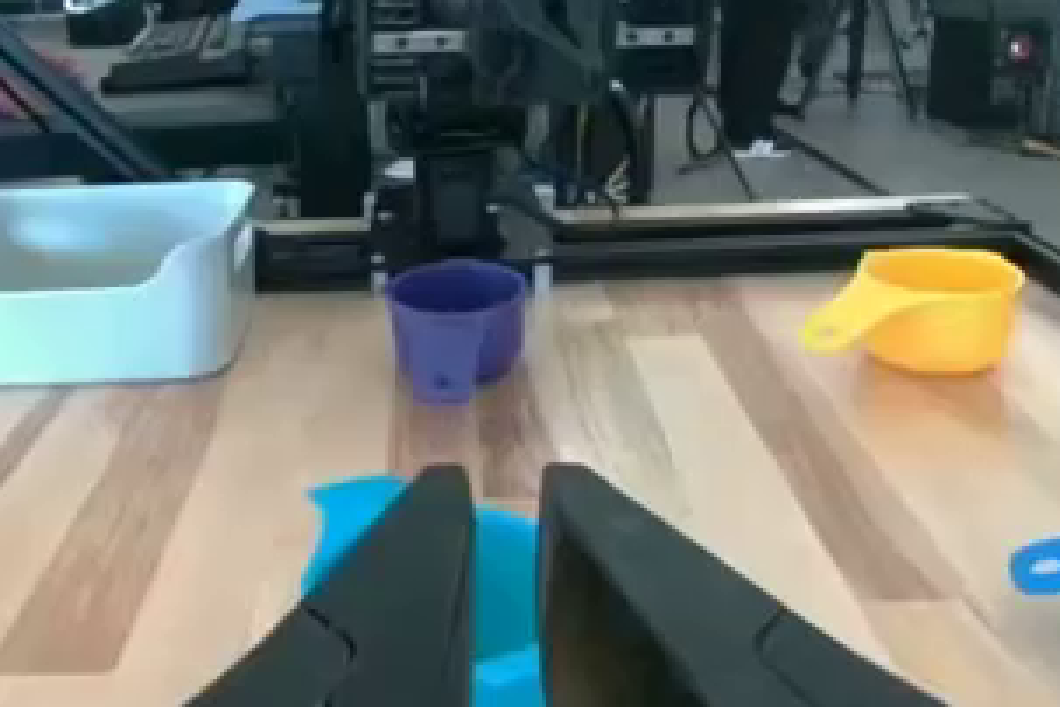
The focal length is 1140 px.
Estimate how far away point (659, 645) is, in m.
0.071
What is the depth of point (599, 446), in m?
0.535
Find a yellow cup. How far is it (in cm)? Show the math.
Position in the image: (925, 299)
Edges: (820, 311), (1012, 311)
Apparent size = 1012 − 820 = 192 px
Physical size ≈ 10.1 cm
Depth = focal length × physical size ÷ apparent size = 1140 × 10.1 ÷ 192 = 60.0 cm
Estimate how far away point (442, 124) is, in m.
0.745
